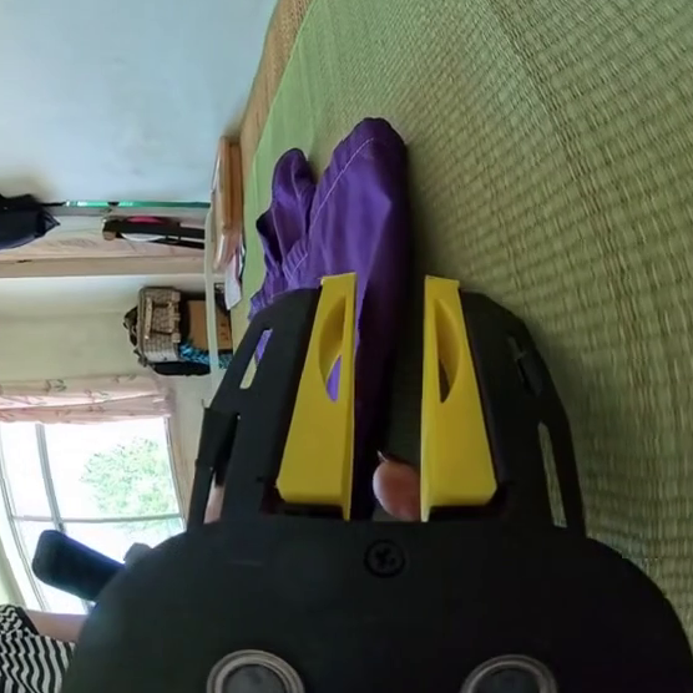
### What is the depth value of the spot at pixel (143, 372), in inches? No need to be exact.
approximately 141 inches

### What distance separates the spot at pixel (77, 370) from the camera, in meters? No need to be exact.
approximately 3.30 meters

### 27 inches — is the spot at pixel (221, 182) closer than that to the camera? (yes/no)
no

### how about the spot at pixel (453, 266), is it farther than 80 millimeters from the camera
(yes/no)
yes

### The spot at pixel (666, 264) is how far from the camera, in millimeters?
approximately 90 millimeters

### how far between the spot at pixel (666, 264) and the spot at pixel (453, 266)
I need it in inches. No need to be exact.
approximately 5 inches

